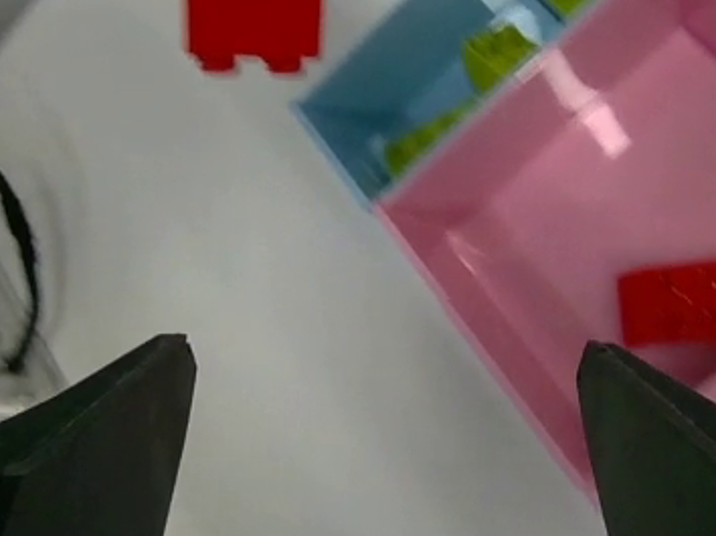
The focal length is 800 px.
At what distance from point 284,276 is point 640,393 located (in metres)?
0.358

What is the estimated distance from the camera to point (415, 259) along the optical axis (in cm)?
34.3

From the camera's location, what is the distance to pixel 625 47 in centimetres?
36.1

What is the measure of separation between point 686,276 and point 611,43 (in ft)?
0.367

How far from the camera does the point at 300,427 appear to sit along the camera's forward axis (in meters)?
0.438

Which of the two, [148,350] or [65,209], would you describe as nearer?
[148,350]

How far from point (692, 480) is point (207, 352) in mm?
406

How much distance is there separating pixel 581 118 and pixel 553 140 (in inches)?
0.69

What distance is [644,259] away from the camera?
36.4cm

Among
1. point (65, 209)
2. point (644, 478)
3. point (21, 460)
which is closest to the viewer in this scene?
point (21, 460)

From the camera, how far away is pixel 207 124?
1.679 feet

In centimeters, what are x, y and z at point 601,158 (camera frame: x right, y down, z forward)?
(11.9, -5.3, 38.2)

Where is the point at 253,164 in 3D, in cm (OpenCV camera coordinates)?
(-6.3, -6.3, 48.7)

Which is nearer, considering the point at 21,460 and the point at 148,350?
the point at 21,460

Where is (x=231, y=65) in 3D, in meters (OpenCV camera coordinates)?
(-0.029, -0.047, 0.187)

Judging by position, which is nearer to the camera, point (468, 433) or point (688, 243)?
point (688, 243)

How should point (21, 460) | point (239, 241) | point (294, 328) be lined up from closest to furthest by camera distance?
point (21, 460) → point (294, 328) → point (239, 241)

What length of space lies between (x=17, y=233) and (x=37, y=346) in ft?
0.249

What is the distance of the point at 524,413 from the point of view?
0.307 m

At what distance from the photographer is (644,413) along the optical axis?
4.34 inches

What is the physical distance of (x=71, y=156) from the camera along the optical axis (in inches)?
22.27

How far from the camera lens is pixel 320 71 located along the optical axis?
47.7 cm

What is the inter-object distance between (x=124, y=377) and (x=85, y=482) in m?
0.023
